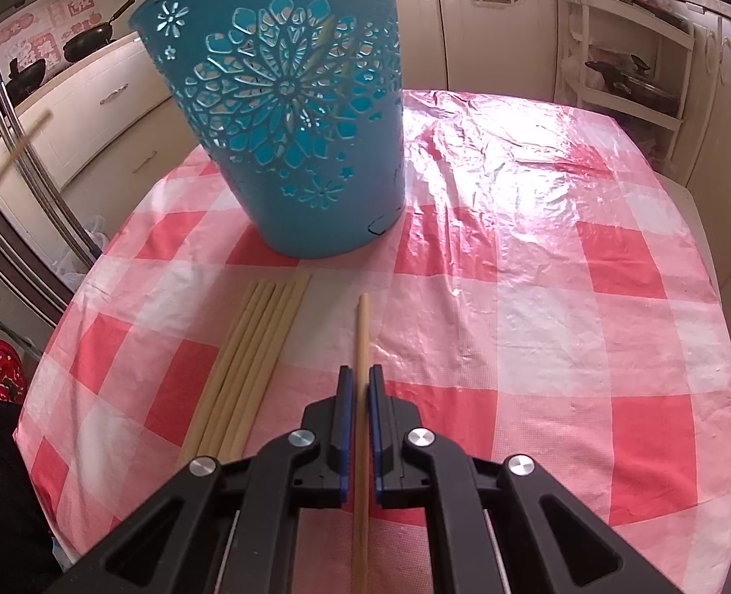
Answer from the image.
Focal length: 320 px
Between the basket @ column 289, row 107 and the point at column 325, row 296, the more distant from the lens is the point at column 325, row 296.
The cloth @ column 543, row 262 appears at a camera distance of 141 mm.
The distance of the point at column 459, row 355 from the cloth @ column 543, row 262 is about 68 mm.
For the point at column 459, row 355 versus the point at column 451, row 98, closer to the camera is the point at column 459, row 355.
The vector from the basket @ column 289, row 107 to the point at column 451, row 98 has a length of 251 mm.
